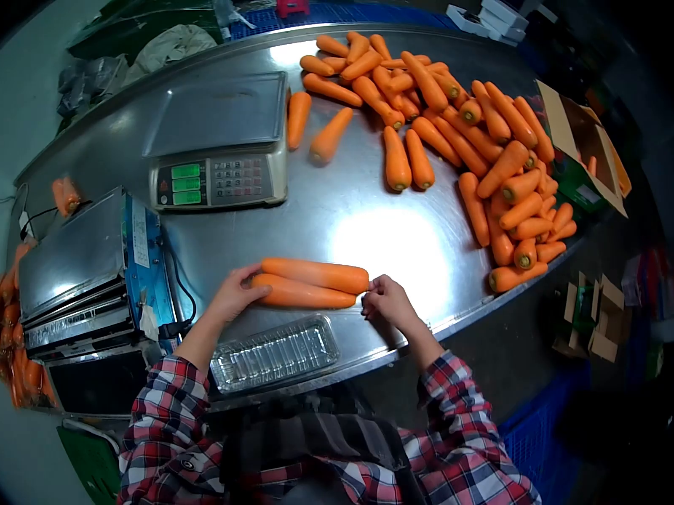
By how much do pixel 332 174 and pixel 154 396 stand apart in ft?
1.798

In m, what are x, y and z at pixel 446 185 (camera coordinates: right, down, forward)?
(0.278, -0.169, 0.601)

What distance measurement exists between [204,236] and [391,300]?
0.425 meters

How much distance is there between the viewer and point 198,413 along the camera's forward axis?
0.892 feet

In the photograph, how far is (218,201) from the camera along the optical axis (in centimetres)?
50.7

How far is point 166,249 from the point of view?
0.489 m

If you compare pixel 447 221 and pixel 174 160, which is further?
pixel 447 221

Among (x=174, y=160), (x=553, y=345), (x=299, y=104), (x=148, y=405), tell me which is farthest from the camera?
(x=553, y=345)

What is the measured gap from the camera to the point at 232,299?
0.385m

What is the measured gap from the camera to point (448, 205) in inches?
23.33

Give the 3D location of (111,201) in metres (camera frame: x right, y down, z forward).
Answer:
(-0.410, -0.096, 0.335)

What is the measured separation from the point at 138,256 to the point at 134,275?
48mm

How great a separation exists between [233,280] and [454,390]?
15.81 inches

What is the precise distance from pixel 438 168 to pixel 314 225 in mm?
354

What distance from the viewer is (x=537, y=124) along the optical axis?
410 mm

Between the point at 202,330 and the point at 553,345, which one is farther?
the point at 553,345

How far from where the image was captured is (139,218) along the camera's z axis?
40.2cm

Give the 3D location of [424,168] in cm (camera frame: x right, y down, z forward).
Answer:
(20.7, -19.5, 56.3)

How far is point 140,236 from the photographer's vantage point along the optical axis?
39.3 cm

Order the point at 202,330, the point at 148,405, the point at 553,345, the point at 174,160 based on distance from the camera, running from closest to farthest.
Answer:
the point at 148,405 < the point at 202,330 < the point at 174,160 < the point at 553,345

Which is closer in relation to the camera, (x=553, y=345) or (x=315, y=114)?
(x=315, y=114)

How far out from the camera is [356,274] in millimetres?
483

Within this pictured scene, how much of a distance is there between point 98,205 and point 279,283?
1.304ft
